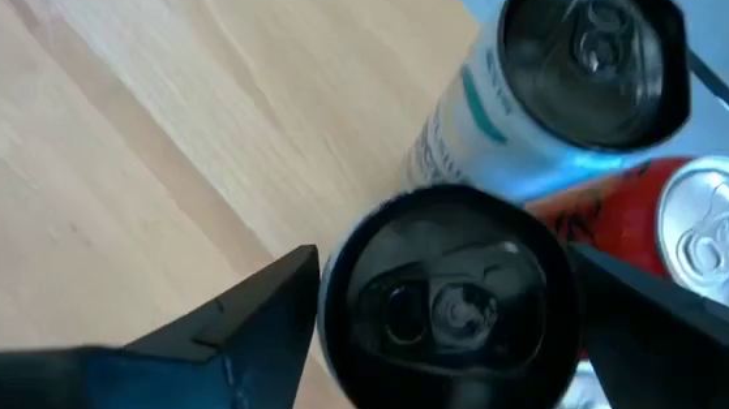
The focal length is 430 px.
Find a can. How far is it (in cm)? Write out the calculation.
Location: (566, 97)
Edge pixels: (471, 49), (640, 150)
Span in pixels = √((640 − 471)² + (150 − 49)²) = 197 px
Actual span ≈ 4.8 cm
Distance = focal length × actual span / span in pixels = 430 × 4.8 / 197 = 10.5 cm
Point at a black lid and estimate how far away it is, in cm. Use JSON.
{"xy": [450, 313], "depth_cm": 8.7}
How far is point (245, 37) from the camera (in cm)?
25.0
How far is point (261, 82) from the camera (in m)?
0.247
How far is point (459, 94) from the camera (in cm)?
12.1
